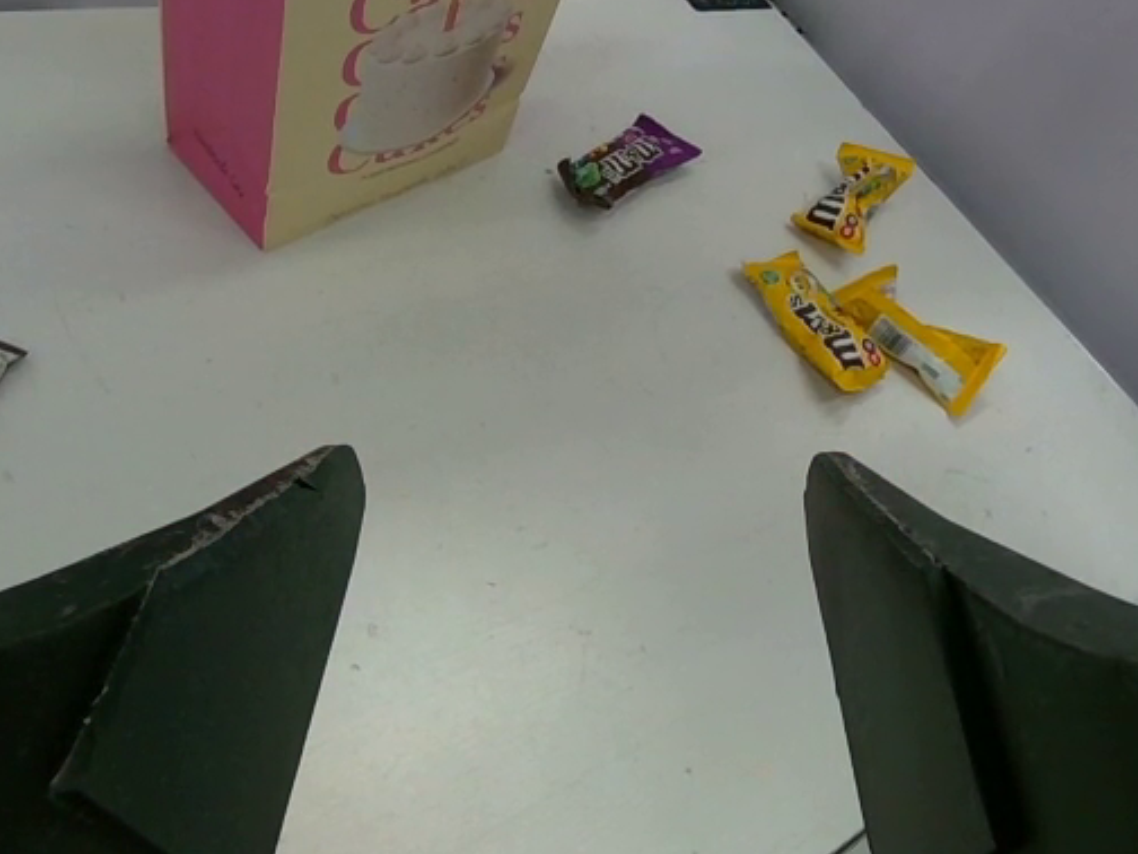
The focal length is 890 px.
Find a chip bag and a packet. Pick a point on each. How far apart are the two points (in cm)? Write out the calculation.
Chip bag: pixel (877, 175), depth ≈ 74.9 cm
Packet: pixel (832, 340), depth ≈ 63.6 cm
Gap in the image plane ≈ 15.8 cm
Depth gap = 74.9 - 63.6 = 11.3 cm
Total distance = √(gap in the image plane² + depth gap²) = √(15.8² + 11.3²) = 19.4 cm
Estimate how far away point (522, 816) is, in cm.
41.3
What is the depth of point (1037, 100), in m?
0.806
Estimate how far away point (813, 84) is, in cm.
88.6
